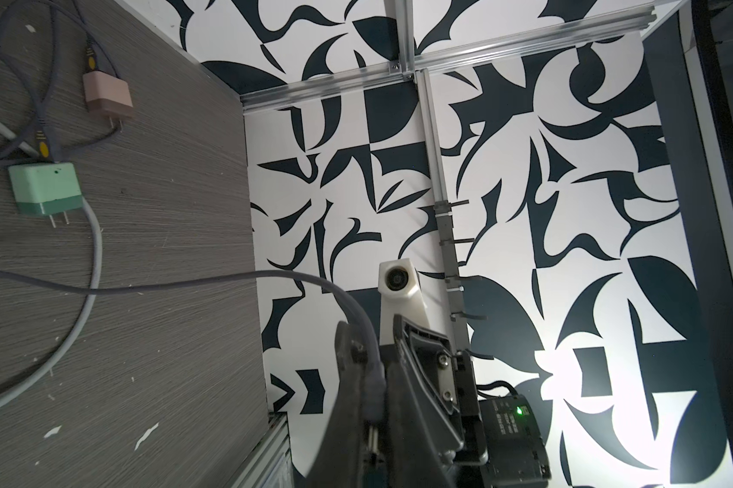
- What lateral correction lines the TCP up with the green charger near <43, 183>?
- 0.311 m left
